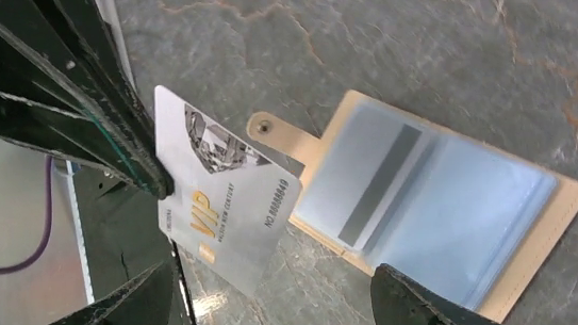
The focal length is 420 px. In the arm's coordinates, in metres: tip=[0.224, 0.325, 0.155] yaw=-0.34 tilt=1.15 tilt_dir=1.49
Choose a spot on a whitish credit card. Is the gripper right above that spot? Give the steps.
Whitish credit card: pixel (227, 211)
Where the gripper would land: (380, 285)
Offset right in the picture: about -0.010 m
Offset up in the picture: about 0.021 m
Picture right, in the arm's axes = (cos(yaw), sin(yaw)) = (cos(-0.34), sin(-0.34)) = (0.943, -0.333)
Picture up, in the arm's axes = (-sin(yaw), cos(yaw)) = (0.333, 0.943)
Move = offset right * picture right + offset up * picture up = -0.010 * (0.943, -0.333) + 0.021 * (0.333, 0.943) = (-0.002, 0.023) m
Target = tip + move = (0.224, 0.325) + (-0.002, 0.023) = (0.222, 0.348) m
Distance to move = sqrt((-0.002)^2 + 0.023^2) = 0.023 m
Lined up (within 0.02 m)? 0.023 >= 0.02, so no
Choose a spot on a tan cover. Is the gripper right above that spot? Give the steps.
Tan cover: pixel (291, 141)
Where the gripper would land: (380, 285)
Offset right in the picture: about -0.063 m
Offset up in the picture: about 0.111 m
Picture right, in the arm's axes = (cos(yaw), sin(yaw)) = (cos(-0.34), sin(-0.34)) = (0.943, -0.333)
Picture up, in the arm's axes = (-sin(yaw), cos(yaw)) = (0.333, 0.943)
Move = offset right * picture right + offset up * picture up = -0.063 * (0.943, -0.333) + 0.111 * (0.333, 0.943) = (-0.022, 0.126) m
Target = tip + move = (0.224, 0.325) + (-0.022, 0.126) = (0.202, 0.451) m
Distance to move = sqrt((-0.022)^2 + 0.126^2) = 0.128 m
Lined up (within 0.02 m)? 0.128 >= 0.02, so no
